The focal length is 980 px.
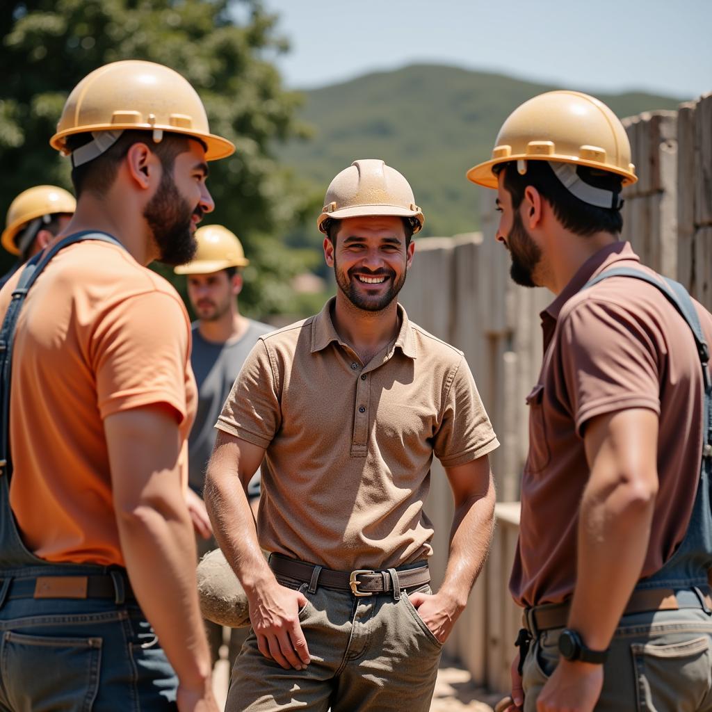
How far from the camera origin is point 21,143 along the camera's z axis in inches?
813

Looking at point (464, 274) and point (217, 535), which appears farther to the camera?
point (464, 274)

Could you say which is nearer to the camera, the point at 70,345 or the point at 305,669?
the point at 70,345

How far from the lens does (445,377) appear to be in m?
3.74

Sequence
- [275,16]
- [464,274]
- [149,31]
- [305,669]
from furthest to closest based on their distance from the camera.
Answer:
[275,16], [149,31], [464,274], [305,669]

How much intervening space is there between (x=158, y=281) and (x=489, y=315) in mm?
4892

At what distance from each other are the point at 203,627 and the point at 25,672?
1.45 feet

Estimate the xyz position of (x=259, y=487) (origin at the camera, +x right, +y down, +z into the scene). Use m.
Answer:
(-0.55, 0.75, 5.58)

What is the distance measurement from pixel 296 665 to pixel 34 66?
21.3 m

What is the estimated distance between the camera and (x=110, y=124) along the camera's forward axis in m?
2.75

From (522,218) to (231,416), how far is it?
50.5 inches

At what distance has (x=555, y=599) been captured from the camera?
8.85 feet

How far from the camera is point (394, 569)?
346 cm

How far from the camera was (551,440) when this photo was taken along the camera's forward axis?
2.71 metres

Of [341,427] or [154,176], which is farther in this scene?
[341,427]

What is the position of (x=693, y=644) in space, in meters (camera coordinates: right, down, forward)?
(0.88, 0.75, 2.54)

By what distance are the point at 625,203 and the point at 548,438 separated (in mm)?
2978

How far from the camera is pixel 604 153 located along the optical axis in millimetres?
2938

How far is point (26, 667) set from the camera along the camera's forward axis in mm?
2408

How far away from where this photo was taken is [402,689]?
136 inches

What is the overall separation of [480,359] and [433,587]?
2086 mm

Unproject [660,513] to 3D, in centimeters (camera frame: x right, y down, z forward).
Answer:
(81, 42, 259)

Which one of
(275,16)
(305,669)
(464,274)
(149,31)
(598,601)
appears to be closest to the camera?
(598,601)
